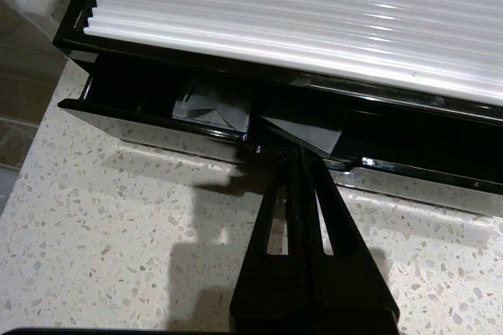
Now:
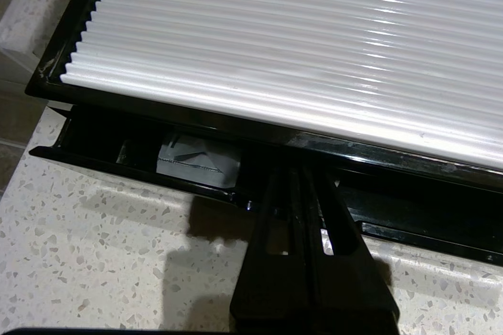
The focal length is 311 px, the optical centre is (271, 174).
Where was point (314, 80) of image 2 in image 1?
[315, 27]
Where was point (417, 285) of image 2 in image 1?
[412, 228]
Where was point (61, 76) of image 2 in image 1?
[84, 29]
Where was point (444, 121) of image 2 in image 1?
[435, 61]
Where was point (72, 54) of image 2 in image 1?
[93, 9]
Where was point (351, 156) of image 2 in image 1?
[349, 92]
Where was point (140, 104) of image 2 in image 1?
[158, 51]
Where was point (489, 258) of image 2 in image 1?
[475, 185]
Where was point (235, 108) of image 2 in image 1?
[244, 53]
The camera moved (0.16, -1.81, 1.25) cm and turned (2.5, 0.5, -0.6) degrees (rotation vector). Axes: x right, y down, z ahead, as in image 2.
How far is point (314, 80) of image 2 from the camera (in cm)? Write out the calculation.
Same point in image 1: (315, 27)
Lens distortion: small
With the camera's turn undone = (315, 27) rotated by (-2.5, -0.5, 0.6) degrees = (313, 44)
Shift in y = 44 - 80 = -36 px
Pixels from centre = 44 - 174 = -130 px
Depth = (focal length * move down - pixels from centre * move ahead) / shift = (311 * (-1.81) - (-130) * 1.25) / (-36) = (-562.91 - (-162.5)) / (-36) = -400.41 / (-36) = 11.1 cm
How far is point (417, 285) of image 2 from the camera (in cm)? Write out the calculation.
Same point in image 1: (412, 228)
Lens distortion: small
With the camera's turn undone = (412, 228) rotated by (-2.5, -0.5, 0.6) degrees = (409, 243)
Shift in y = 243 - 285 = -42 px
Pixels from centre = 243 - 174 = 69 px
Depth = (focal length * move down - pixels from centre * move ahead) / shift = (311 * (-1.81) - 69 * 1.25) / (-42) = (-562.91 - 86.25) / (-42) = -649.16 / (-42) = 15.5 cm
